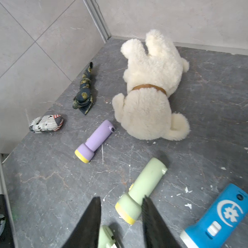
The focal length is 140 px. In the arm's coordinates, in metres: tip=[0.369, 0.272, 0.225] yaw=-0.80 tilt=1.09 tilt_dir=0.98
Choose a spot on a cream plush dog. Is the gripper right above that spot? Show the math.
Cream plush dog: pixel (150, 96)
Spot straight below the gripper: (166, 216)
Error right in the picture ≈ 0.012 m (measured parallel to the ground, though from here the point appears left of the landing spot)
Error up in the picture ≈ 0.189 m
Picture right, in the arm's axes = (cos(yaw), sin(yaw)) = (cos(-0.80), sin(-0.80)) = (0.697, -0.717)
Picture up, in the arm's axes = (-sin(yaw), cos(yaw)) = (0.717, 0.697)
Move = error right * picture right + error up * picture up = 0.012 * (0.697, -0.717) + 0.189 * (0.717, 0.697) = (0.144, 0.123) m
New position = tip + move = (0.369, 0.272) + (0.144, 0.123) = (0.513, 0.395) m
Distance to move = sqrt(0.144^2 + 0.123^2) = 0.189 m
Lined up (within 0.02 m)? 0.189 >= 0.02, so no
